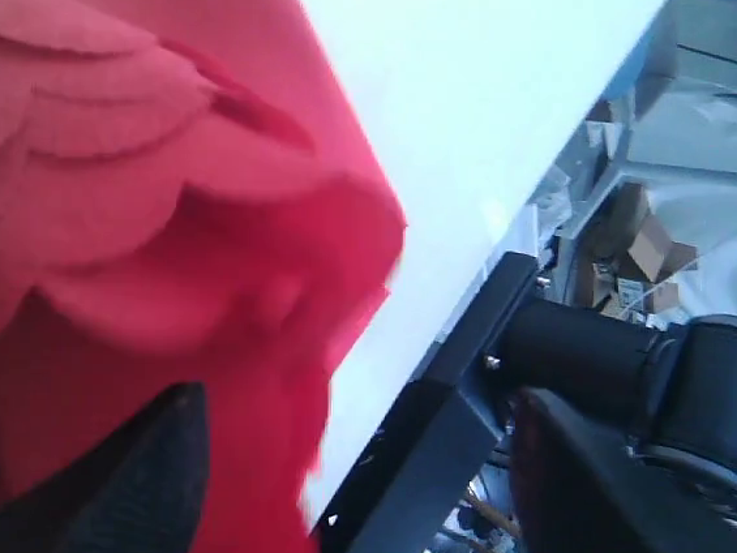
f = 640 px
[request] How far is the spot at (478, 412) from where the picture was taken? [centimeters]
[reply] 42.8 centimeters.
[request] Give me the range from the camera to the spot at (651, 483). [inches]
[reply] 3.4 inches.
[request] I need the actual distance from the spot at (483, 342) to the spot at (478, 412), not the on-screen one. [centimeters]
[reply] 5.5 centimeters.
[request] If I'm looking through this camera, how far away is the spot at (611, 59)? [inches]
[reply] 20.0 inches.
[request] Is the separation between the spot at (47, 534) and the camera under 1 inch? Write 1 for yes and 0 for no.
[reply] 0
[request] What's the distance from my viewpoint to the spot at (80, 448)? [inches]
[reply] 7.7 inches.
